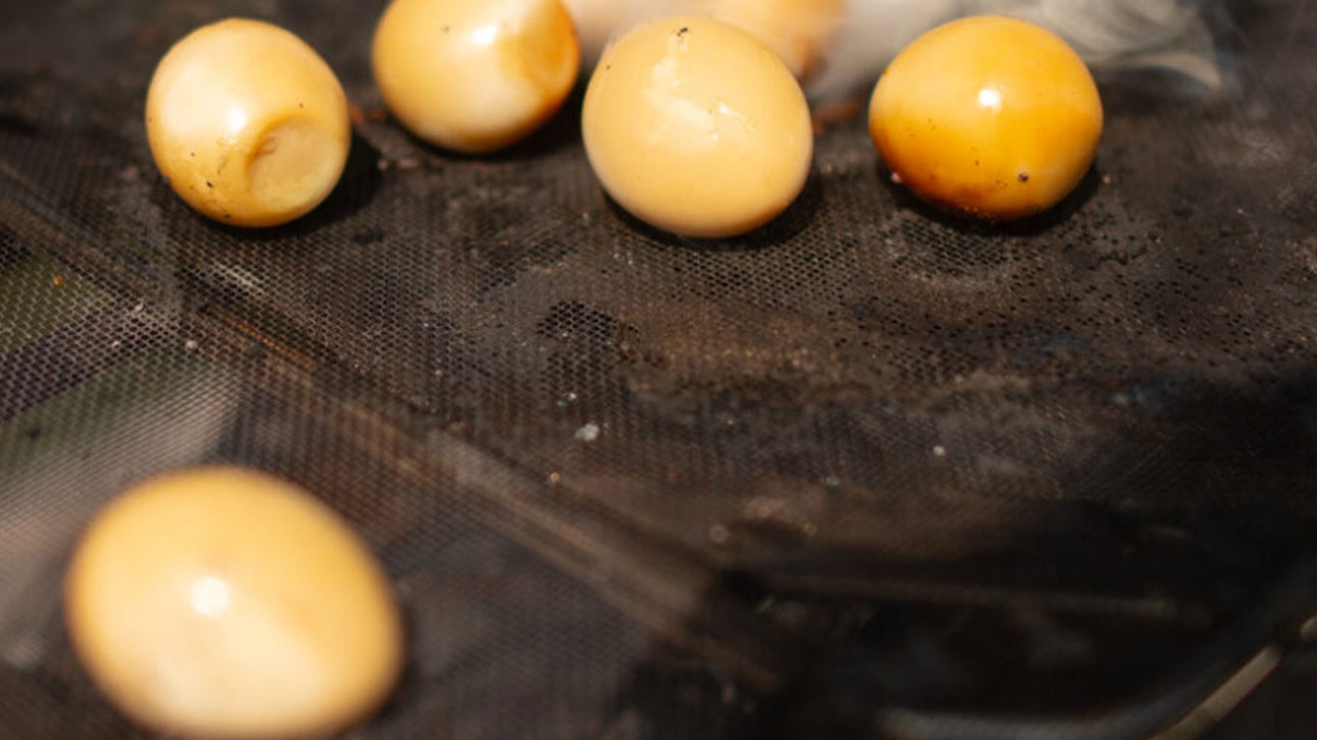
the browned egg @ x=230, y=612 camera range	24.4 cm
